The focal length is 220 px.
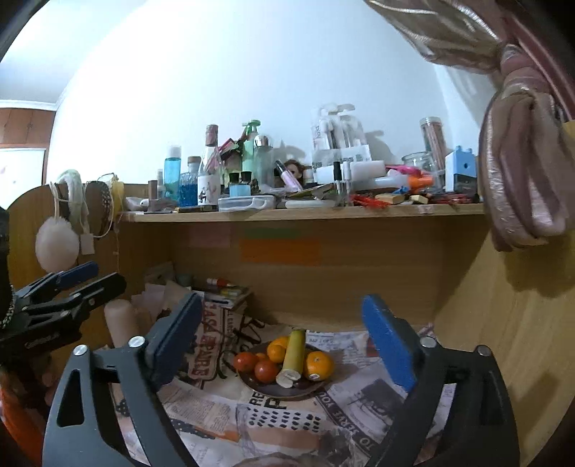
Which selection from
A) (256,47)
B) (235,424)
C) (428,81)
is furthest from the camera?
(256,47)

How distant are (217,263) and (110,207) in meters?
0.334

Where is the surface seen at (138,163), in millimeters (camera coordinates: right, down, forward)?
(-539, -285, 684)

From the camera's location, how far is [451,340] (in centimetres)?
32.0

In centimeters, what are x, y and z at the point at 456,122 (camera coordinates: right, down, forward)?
(41.9, -27.7, 35.2)

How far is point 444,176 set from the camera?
32.9 cm

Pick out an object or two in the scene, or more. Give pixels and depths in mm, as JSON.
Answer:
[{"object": "plate", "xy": [266, 390], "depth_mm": 351}, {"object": "banana", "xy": [294, 354], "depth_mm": 378}]

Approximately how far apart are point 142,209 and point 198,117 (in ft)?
1.119

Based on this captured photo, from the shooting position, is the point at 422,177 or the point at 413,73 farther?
the point at 413,73

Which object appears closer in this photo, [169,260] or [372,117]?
[372,117]

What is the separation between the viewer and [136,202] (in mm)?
453

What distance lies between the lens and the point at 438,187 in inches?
12.39

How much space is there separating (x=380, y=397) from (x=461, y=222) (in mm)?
373

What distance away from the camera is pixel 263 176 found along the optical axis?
0.426 meters

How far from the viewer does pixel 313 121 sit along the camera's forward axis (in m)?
0.445

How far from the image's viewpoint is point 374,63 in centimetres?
41.2

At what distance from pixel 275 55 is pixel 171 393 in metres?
0.871

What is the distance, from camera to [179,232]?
2.116 feet
